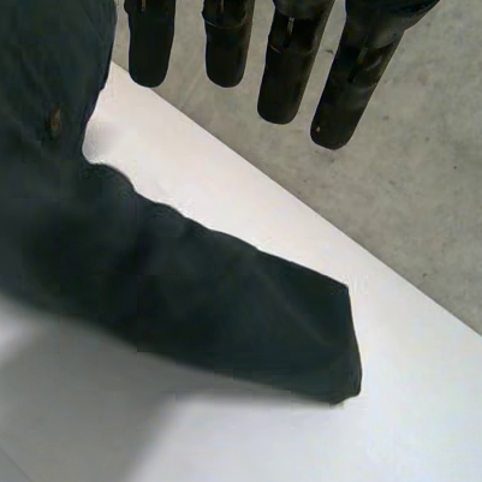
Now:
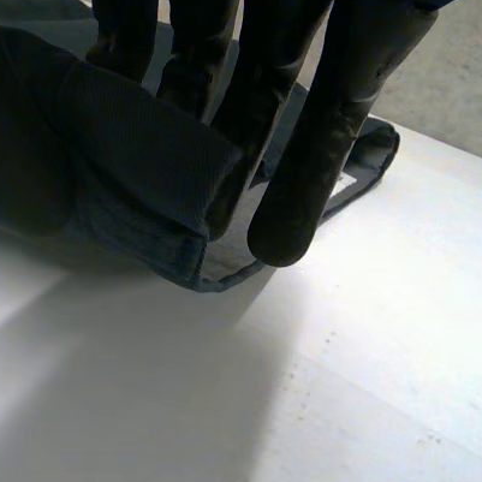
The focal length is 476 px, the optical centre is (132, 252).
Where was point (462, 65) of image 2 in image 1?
[389, 180]
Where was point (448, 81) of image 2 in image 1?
[375, 191]
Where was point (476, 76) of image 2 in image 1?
[399, 193]
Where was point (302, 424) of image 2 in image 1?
out of view
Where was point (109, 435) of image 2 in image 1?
out of view
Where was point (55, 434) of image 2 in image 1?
out of view
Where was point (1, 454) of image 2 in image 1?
out of view
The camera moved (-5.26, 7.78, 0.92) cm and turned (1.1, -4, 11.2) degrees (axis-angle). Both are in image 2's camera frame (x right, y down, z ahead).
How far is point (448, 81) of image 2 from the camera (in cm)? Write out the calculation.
In image 1: (375, 191)
Lens distortion: too large to triangulate
Depth by eye ~ 56.0 cm
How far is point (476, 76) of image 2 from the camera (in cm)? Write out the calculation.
In image 1: (399, 193)
Lens distortion: too large to triangulate
Depth by eye ~ 54.5 cm
